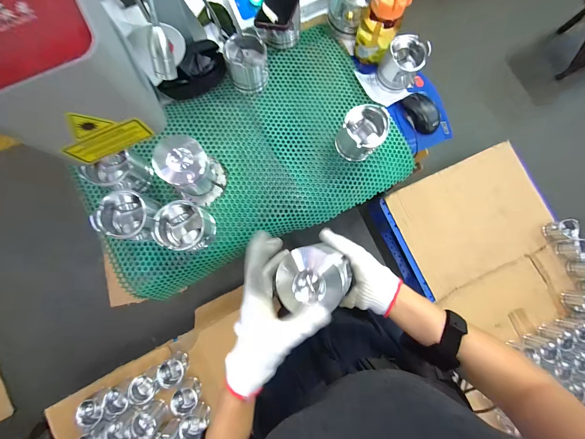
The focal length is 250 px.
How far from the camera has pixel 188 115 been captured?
1.889 ft

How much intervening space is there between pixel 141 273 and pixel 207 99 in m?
0.42

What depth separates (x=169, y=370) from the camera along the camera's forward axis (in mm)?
934

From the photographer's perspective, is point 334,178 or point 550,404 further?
point 334,178

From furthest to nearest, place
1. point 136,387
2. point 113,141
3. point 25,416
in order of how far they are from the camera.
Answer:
point 25,416 > point 136,387 > point 113,141

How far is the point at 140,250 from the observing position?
52.2cm

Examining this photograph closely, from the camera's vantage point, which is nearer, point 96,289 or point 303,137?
point 303,137

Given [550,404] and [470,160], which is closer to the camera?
[550,404]

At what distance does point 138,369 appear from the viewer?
982 millimetres

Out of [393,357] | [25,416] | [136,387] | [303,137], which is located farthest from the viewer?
[25,416]

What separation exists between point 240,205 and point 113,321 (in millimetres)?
1363

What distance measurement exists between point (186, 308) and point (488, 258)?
1.71 m

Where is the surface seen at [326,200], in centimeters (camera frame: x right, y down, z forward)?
(8.0, -4.6, 58.9)

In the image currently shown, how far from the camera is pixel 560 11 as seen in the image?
4.213 feet

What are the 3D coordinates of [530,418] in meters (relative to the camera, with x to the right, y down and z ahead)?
(0.250, 0.208, 0.261)

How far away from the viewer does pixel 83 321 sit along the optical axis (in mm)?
1353

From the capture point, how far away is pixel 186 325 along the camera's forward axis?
1.49 m

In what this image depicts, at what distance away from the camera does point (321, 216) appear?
604mm

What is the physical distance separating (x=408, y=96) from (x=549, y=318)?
1.42 meters

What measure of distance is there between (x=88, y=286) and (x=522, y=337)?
2.25 metres

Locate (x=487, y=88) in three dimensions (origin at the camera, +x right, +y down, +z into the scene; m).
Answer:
(1.112, -0.745, 1.420)

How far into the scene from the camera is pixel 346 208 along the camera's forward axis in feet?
2.02

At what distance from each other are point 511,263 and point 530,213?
0.27m
